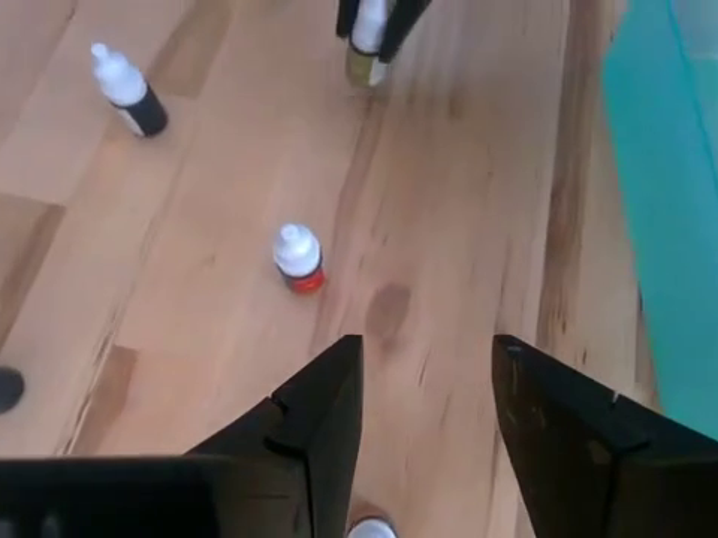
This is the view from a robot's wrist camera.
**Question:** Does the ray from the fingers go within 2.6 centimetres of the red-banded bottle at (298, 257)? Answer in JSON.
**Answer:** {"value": false}

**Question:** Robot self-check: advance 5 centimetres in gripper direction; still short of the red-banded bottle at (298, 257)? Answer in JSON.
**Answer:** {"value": true}

